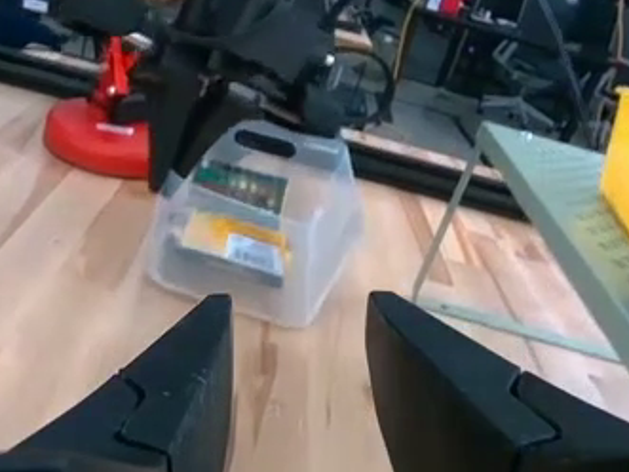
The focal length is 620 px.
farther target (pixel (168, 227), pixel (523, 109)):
pixel (523, 109)
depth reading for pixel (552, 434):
6.4 centimeters
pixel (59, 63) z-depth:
71.6 centimeters
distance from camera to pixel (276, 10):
32.4 centimeters
